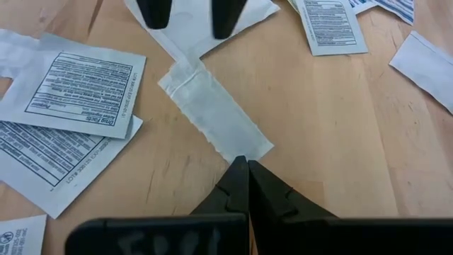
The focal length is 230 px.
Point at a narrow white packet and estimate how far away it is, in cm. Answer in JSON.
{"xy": [205, 102], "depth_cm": 11.8}
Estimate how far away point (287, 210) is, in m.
0.061
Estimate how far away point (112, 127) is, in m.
0.102
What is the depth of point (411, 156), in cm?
13.8
